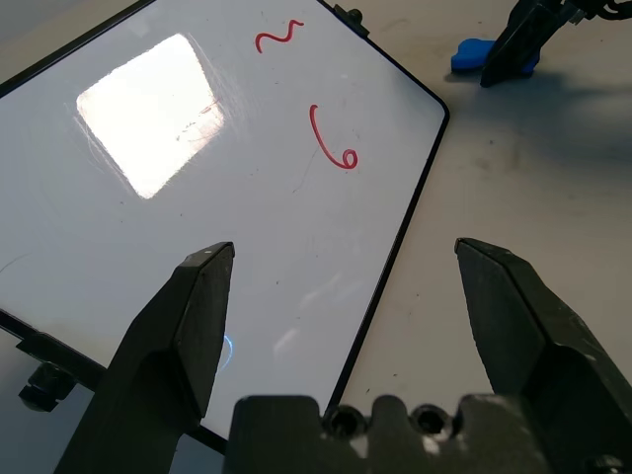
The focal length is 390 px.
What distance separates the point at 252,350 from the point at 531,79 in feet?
1.110

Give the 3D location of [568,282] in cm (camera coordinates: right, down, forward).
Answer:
(13.8, 2.4, 21.1)

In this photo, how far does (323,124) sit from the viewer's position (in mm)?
259

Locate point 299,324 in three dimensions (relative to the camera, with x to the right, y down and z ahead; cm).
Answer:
(-0.8, 4.3, 19.9)

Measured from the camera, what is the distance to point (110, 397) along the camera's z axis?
6.7cm

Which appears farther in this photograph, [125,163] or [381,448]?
[125,163]

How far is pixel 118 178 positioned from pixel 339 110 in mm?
151

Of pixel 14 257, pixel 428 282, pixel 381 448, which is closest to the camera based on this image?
pixel 381 448

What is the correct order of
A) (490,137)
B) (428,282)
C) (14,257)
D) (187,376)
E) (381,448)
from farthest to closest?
1. (490,137)
2. (428,282)
3. (14,257)
4. (187,376)
5. (381,448)

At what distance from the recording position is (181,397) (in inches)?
3.32

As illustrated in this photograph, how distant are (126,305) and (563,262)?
229mm

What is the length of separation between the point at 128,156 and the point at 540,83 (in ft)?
1.116

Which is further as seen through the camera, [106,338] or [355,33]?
[355,33]

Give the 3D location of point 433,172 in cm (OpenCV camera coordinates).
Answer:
(8.7, -5.0, 29.0)

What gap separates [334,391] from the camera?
0.634 ft

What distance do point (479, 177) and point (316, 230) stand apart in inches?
5.27

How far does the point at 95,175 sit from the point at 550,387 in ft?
0.643

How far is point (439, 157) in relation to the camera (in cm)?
30.0

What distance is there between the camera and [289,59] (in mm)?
271

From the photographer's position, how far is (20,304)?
0.502ft

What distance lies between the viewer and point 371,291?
225 millimetres

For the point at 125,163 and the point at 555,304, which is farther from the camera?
the point at 125,163

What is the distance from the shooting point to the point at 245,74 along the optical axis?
0.816ft
